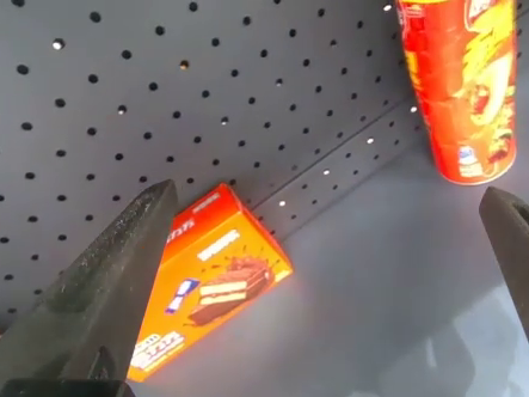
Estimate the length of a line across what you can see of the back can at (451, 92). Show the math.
Real span ≈ 7.6 cm
Edges: (414, 92), (515, 92)
Span in the image = 515 − 414 = 101 px
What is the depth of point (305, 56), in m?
0.286
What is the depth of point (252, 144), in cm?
30.9
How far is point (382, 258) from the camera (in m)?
0.331
